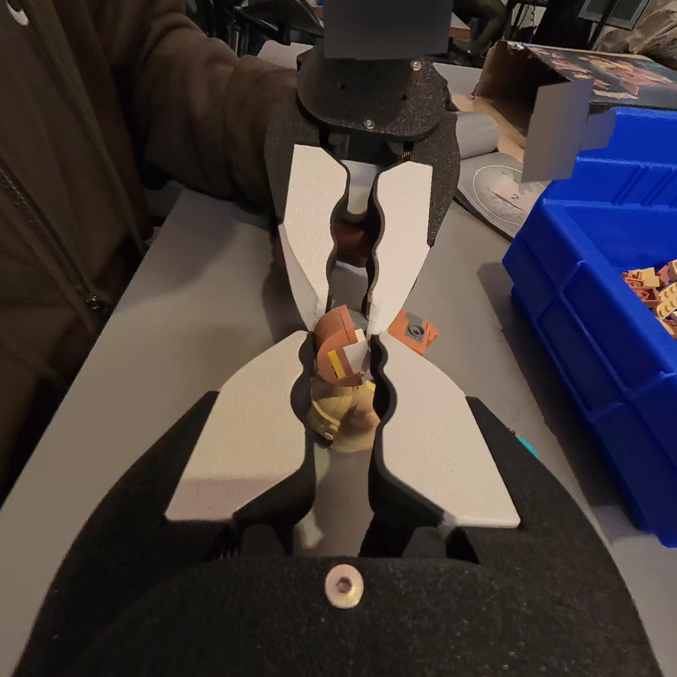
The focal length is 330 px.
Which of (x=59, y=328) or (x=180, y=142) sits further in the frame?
(x=180, y=142)

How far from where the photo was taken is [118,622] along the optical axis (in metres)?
0.044

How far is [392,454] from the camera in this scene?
75 mm

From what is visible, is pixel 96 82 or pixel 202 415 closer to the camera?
pixel 202 415

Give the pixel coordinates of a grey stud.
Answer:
(413, 331)

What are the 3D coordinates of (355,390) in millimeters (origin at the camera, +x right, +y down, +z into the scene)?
(8, 25, 152)

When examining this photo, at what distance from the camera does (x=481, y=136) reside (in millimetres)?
417

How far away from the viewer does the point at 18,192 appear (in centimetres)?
16.5

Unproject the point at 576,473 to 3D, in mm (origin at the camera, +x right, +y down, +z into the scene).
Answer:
(141, 80, 185)

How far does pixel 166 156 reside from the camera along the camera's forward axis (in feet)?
1.028

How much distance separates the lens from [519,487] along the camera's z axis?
67mm

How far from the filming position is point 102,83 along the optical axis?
249 millimetres

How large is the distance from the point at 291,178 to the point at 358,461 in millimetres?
148

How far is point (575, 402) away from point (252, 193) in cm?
30.3

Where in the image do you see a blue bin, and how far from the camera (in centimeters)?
(628, 349), 15.9 centimeters

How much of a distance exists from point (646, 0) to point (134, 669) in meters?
2.279

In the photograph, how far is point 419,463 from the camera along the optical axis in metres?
0.072

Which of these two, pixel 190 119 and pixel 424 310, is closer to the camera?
pixel 424 310

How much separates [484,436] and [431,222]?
111 mm
